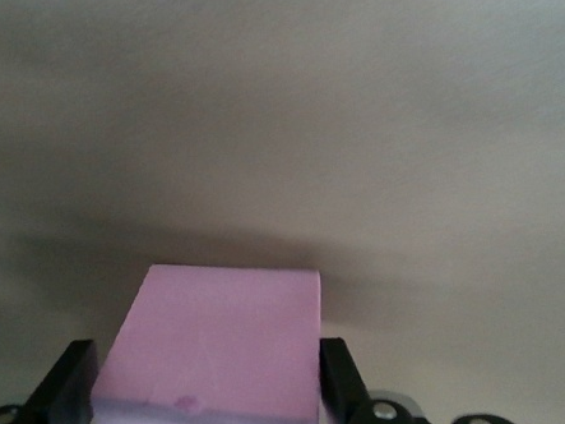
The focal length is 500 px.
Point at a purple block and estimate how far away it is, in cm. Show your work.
Pixel: (205, 390)
Opposite edges: (101, 372), (318, 372)
Apparent span = 318 − 101 = 217 px
Real span ≈ 5.7 cm
Depth = focal length × real span / apparent span = 500 × 5.7 / 217 = 13.1 cm
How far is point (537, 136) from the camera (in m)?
0.136
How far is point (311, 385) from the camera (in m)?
0.125
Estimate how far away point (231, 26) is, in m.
0.137
